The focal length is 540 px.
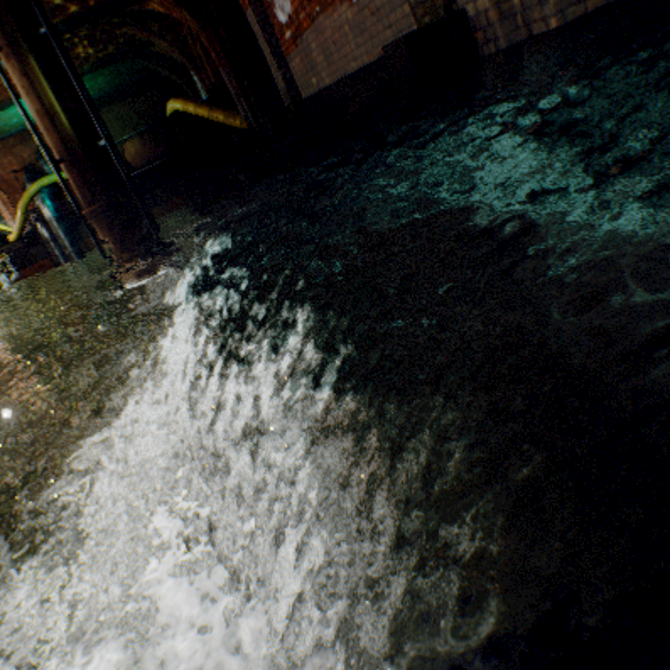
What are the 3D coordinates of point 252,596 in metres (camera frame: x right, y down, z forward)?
(-1.16, 3.51, 7.84)

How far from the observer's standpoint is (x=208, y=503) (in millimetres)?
10204

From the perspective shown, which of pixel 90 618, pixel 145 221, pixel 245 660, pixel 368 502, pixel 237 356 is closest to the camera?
pixel 368 502

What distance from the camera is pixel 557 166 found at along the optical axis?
96.8 inches

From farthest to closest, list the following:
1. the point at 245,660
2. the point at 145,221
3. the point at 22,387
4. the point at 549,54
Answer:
the point at 22,387 → the point at 145,221 → the point at 245,660 → the point at 549,54

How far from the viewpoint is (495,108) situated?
3253mm

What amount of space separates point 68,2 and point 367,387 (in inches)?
485

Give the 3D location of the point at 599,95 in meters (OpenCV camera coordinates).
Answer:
(1.47, -1.35, 2.96)

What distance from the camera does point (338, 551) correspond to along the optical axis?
2503 mm

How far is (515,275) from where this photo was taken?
6.76 feet

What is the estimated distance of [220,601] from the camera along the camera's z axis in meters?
8.06

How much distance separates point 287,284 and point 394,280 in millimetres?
473

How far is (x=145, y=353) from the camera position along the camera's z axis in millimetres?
20983

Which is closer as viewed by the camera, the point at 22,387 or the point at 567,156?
the point at 567,156

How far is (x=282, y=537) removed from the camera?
824 centimetres

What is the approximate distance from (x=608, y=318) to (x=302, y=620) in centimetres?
641

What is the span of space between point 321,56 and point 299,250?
495 cm

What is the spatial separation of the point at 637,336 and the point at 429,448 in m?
0.64

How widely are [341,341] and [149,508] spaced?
10325 millimetres

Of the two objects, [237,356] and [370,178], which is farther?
[237,356]

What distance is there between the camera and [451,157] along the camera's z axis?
2.96 meters

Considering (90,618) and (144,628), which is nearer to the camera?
(144,628)

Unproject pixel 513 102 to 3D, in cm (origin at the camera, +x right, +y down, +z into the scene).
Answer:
(110, -145, 325)
